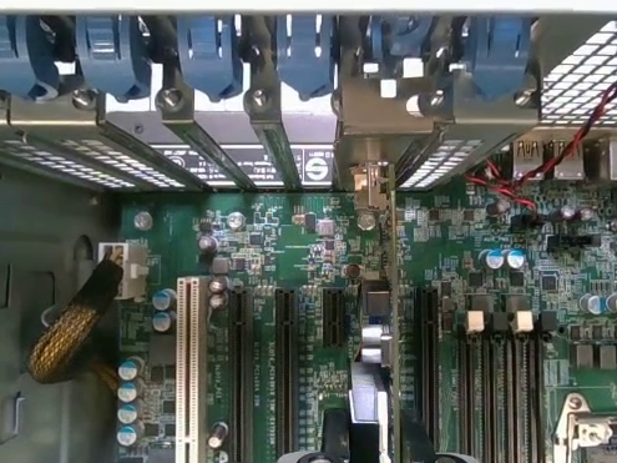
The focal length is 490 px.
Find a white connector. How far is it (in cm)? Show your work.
Pixel: (130, 255)
Edges: (122, 242), (122, 298)
Span in pixels = 298 - 242 = 56 px
Physical span ~ 2.3 cm
Depth = focal length * physical span / span in pixels = 490 * 2.3 / 56 = 20.1 cm
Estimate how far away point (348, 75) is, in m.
0.113
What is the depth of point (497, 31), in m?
0.098
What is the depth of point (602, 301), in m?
0.216
